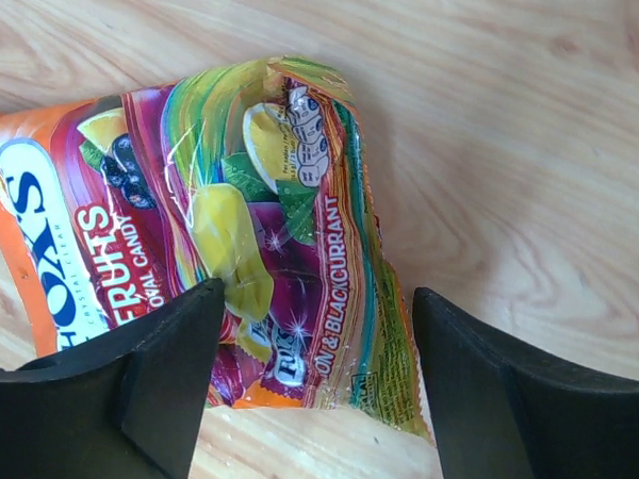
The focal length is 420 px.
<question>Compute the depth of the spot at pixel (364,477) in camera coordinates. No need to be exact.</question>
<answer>Approx. 17cm.</answer>
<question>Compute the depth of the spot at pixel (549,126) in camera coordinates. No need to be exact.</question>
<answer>Approx. 13cm.</answer>
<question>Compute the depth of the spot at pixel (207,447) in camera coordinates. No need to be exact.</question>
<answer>Approx. 19cm.</answer>
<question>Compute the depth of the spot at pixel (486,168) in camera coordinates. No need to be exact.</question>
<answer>Approx. 14cm.</answer>
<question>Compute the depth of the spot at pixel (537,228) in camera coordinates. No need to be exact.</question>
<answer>Approx. 14cm.</answer>
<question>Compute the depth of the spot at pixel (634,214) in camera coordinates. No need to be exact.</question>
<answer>Approx. 13cm.</answer>
